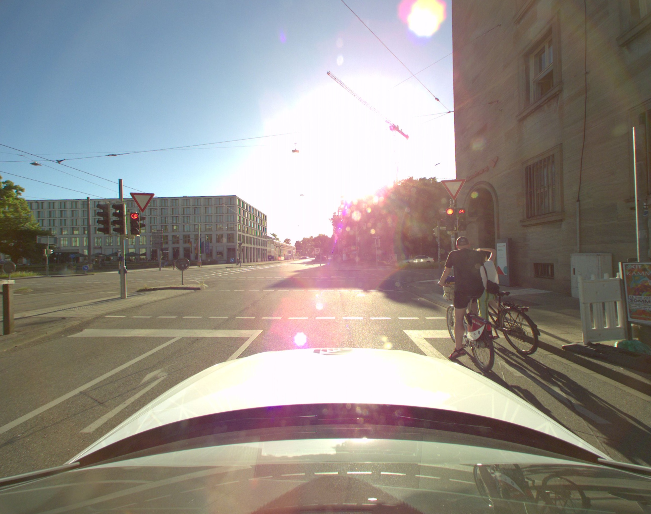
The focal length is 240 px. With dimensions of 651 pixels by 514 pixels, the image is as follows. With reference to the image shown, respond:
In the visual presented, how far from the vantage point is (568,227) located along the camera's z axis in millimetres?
7651

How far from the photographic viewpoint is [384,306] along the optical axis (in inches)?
301

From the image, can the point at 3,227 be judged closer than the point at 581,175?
No

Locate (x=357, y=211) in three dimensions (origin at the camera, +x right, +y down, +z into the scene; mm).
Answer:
(5037, -8139, 45503)

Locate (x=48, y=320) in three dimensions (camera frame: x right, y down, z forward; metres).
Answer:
(-6.94, 1.58, 6.00)

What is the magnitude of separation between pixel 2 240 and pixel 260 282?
159 ft

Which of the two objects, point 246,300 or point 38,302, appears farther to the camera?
point 38,302

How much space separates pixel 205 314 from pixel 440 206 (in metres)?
50.7

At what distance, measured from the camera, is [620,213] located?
626cm

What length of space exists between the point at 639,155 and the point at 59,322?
11.6 m

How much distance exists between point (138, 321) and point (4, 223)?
52948 mm

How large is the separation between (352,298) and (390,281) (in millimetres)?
6699

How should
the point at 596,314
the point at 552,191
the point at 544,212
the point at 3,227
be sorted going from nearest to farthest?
1. the point at 596,314
2. the point at 552,191
3. the point at 544,212
4. the point at 3,227

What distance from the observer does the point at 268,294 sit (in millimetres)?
10288

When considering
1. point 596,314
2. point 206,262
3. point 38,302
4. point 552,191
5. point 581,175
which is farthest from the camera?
point 206,262

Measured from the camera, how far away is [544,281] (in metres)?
8.60

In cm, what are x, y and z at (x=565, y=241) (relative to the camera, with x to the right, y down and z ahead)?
(752, -45, 776)

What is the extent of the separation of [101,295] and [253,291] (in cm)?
684

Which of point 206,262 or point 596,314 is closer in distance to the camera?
point 596,314

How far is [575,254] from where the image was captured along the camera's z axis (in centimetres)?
715

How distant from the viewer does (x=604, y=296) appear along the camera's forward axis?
3691 millimetres

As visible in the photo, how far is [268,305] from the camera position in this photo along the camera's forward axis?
783cm

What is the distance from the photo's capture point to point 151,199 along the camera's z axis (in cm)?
902
